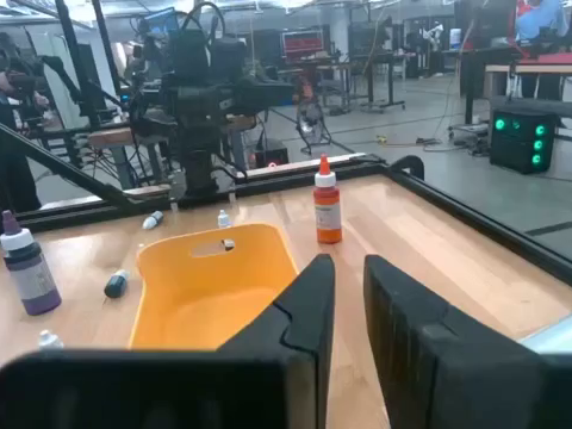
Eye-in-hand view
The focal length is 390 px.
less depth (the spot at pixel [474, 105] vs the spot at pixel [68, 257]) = spot at pixel [68, 257]
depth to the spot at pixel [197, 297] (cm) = 43
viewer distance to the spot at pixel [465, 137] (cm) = 378
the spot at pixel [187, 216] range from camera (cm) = 70
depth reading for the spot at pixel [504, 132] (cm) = 333
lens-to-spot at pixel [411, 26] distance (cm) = 408
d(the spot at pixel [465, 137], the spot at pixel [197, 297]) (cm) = 395
